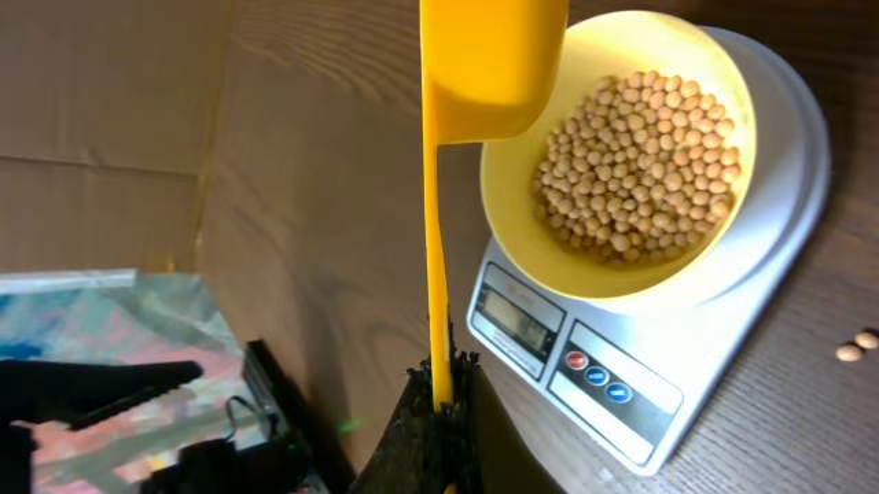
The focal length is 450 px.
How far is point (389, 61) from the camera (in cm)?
42.7
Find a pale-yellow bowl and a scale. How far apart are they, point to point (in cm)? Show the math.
Pale-yellow bowl: at (621, 43), depth ≈ 18.7 cm
Scale: at (624, 365), depth ≈ 24.0 cm
Difference across the image ≈ 15.2 cm
Depth difference = 24.0 − 18.7 = 5.3 cm
Distance = √(difference across the image² + depth difference²) = √(15.2² + 5.3²) = 16.1 cm
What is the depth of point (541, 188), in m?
0.238
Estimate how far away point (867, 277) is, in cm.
18.5
